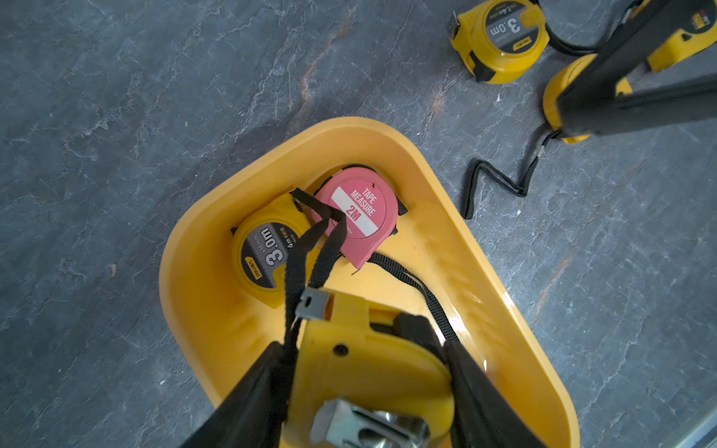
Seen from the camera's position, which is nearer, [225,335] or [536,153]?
[225,335]

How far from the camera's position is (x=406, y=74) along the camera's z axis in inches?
8.41

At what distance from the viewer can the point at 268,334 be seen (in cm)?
18.9

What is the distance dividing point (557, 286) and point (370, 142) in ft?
0.64

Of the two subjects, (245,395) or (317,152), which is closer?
(245,395)

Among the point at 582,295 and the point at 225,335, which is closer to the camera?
the point at 225,335

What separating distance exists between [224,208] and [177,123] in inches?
4.34

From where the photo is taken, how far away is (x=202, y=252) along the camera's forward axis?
151 millimetres

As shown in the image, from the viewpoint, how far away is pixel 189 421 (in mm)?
190

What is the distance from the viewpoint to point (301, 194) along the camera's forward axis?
0.17 m

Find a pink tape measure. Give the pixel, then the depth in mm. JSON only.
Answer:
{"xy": [361, 217], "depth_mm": 177}

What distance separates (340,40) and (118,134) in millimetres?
193

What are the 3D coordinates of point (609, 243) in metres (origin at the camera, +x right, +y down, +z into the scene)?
(0.212, 0.022, 0.214)

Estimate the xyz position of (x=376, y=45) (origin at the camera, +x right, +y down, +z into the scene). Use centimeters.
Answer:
(1.3, -13.7, 21.4)

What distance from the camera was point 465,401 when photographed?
0.208ft

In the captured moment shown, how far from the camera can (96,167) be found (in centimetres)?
19.7

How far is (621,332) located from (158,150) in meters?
0.41

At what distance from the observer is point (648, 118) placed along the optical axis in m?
0.08
